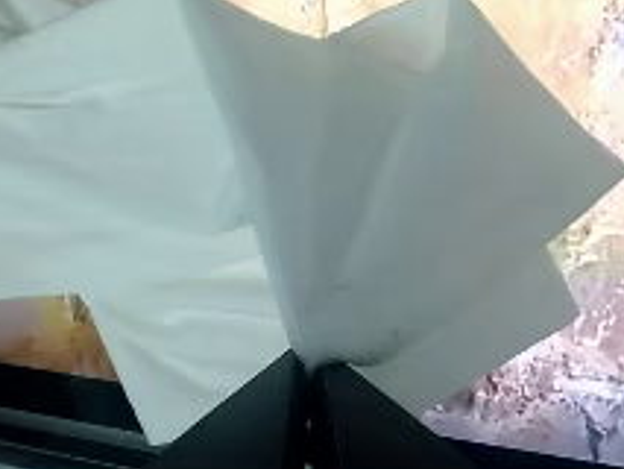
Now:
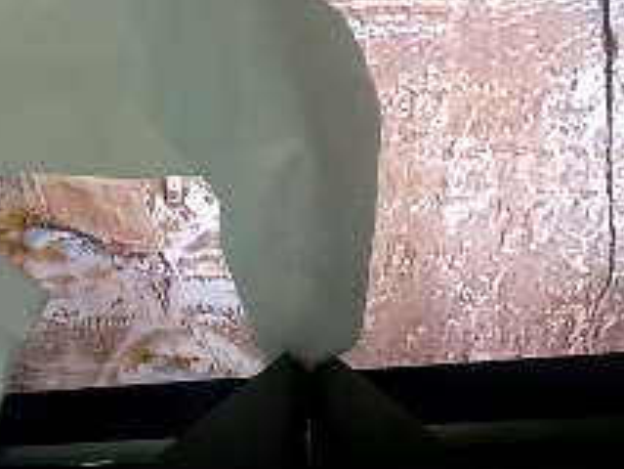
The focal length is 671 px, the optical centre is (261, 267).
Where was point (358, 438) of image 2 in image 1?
on the gripper
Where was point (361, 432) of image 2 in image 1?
on the gripper
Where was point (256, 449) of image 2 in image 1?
on the gripper
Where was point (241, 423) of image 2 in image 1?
on the gripper
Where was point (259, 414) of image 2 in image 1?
on the gripper
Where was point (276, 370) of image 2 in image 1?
on the gripper
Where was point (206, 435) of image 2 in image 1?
on the gripper
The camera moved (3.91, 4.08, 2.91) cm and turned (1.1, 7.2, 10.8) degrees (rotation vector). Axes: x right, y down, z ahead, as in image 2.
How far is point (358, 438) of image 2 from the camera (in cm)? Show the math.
Same point in image 1: it moves with the camera, so can't triangulate
Depth: about 11.4 cm
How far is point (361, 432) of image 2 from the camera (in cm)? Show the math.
Same point in image 1: it moves with the camera, so can't triangulate
Depth: about 11.5 cm
